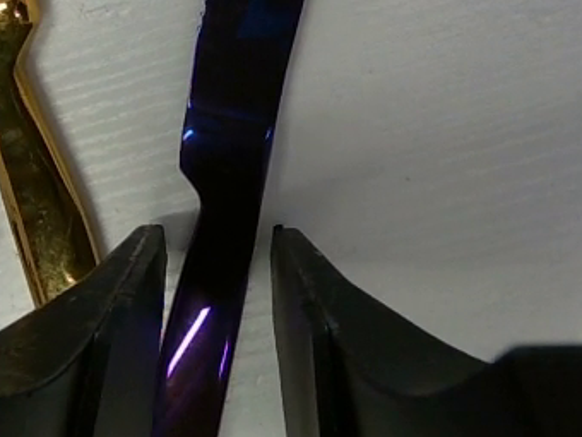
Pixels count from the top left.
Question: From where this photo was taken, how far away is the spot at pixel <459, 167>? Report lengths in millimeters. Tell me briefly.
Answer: From where the picture was taken, the spot at pixel <459, 167> is about 145 millimeters away.

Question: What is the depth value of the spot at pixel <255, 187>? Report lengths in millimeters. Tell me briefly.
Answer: Measured from the camera, the spot at pixel <255, 187> is 143 millimeters away.

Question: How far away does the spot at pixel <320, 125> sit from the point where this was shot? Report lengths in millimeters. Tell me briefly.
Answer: Along the camera's viewing axis, the spot at pixel <320, 125> is 141 millimeters out.

